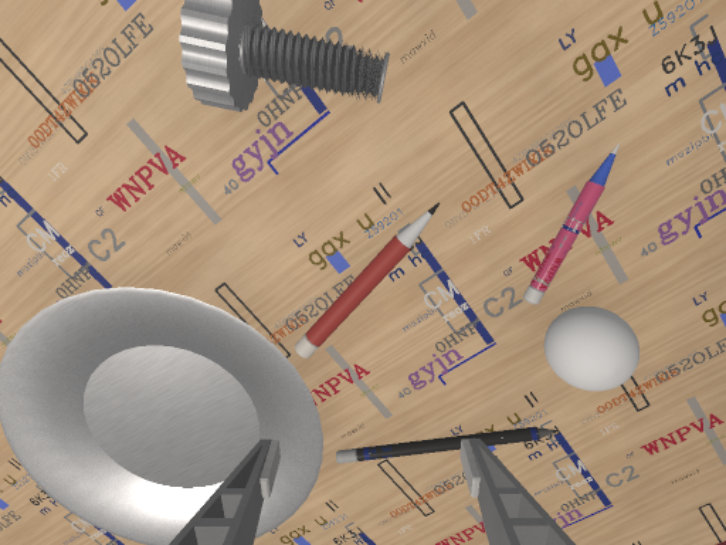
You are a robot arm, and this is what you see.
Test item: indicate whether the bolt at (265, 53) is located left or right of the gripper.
left
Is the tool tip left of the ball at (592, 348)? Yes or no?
Yes
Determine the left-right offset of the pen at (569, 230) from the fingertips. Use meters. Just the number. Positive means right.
+0.100
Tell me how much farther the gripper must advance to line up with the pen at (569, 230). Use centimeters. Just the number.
10.1
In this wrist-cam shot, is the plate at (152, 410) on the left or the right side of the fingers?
left
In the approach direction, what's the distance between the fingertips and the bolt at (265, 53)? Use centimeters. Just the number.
8.0
